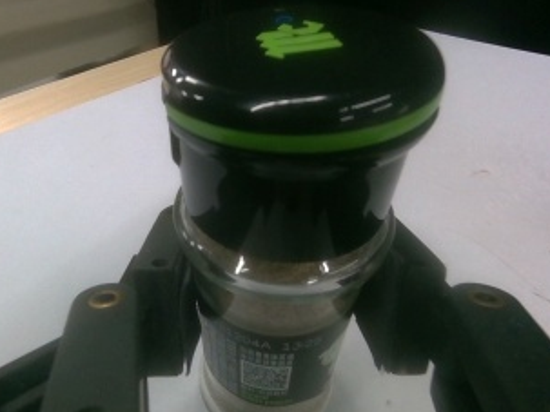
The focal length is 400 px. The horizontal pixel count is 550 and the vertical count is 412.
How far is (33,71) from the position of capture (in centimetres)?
124.2

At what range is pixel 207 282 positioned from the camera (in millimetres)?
64

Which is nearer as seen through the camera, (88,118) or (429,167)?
(429,167)

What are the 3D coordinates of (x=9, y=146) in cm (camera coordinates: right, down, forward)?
(-16.0, -3.6, 22.1)

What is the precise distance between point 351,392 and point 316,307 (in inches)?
3.26

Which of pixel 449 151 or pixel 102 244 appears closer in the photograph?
pixel 102 244

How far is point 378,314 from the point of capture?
78 millimetres

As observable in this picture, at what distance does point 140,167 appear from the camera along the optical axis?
0.700 feet

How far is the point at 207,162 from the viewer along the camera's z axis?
0.05m

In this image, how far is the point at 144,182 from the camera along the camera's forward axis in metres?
0.20

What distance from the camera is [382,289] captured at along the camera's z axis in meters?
0.08

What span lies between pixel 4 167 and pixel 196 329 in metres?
0.19

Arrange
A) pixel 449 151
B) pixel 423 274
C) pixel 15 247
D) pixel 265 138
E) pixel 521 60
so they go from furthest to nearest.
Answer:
1. pixel 521 60
2. pixel 449 151
3. pixel 15 247
4. pixel 423 274
5. pixel 265 138

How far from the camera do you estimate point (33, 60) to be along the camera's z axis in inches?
48.36

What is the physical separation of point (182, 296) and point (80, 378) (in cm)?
2.7

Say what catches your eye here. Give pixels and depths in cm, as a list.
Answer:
- jar [304,173]: 4.4 cm

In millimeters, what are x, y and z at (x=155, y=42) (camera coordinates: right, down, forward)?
(-499, -679, 1593)

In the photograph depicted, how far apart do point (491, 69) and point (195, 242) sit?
362 mm
